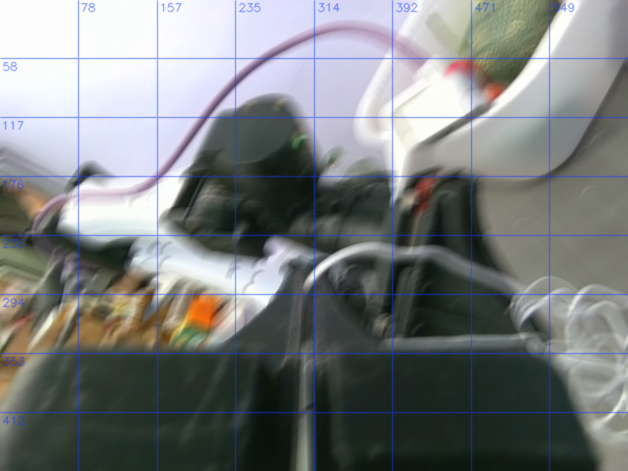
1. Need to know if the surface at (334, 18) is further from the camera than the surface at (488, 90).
Yes
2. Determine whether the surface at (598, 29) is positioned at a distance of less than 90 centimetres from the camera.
Yes
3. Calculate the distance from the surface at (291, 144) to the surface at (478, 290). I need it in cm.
Roughly 13.4 centimetres
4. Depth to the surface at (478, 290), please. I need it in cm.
Roughly 21.8 centimetres
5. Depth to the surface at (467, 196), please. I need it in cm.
Roughly 24.2 centimetres
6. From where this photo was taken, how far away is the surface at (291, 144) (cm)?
Roughly 21.4 centimetres
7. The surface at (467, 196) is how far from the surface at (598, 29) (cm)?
Roughly 26.8 centimetres
